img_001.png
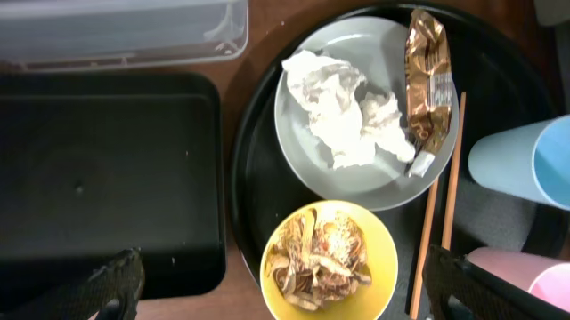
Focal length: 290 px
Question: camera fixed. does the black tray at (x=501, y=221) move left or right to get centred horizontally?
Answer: left

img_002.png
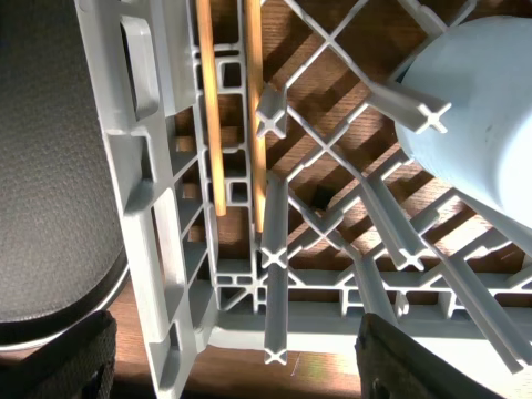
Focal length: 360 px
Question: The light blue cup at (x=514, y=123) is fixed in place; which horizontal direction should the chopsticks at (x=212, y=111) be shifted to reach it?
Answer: right

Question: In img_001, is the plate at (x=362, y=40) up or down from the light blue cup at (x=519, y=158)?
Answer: up

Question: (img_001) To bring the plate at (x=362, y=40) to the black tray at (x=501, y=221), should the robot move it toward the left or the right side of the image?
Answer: right

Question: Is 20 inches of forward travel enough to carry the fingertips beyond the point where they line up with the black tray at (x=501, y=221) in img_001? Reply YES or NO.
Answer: YES

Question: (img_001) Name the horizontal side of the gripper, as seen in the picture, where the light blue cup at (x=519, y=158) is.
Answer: right

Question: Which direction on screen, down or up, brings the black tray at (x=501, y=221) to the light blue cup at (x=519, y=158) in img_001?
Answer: up

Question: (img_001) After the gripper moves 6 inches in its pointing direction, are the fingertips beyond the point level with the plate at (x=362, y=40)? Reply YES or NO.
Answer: NO

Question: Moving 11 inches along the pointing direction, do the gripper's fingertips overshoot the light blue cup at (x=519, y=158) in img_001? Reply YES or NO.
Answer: YES

